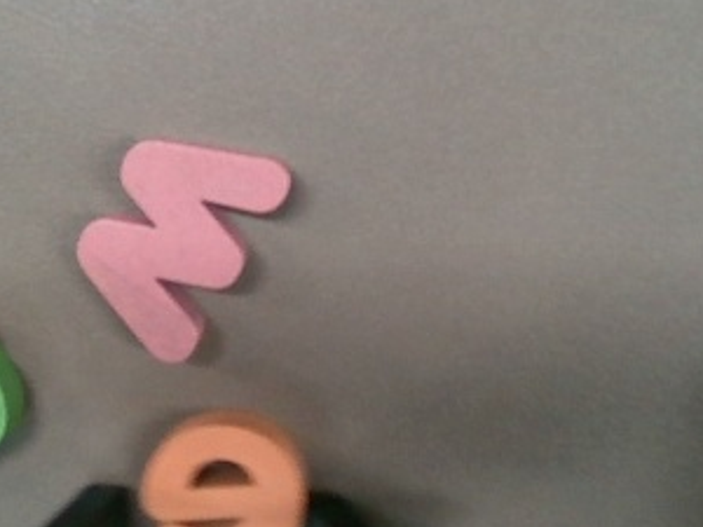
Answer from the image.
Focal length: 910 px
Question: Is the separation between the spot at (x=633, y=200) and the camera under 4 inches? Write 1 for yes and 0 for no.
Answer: 0

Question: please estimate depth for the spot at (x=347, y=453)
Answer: Approximately 6.0 inches.

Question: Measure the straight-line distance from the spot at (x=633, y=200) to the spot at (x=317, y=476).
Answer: Approximately 2.7 inches.

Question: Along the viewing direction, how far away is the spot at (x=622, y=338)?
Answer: Approximately 5.9 inches.

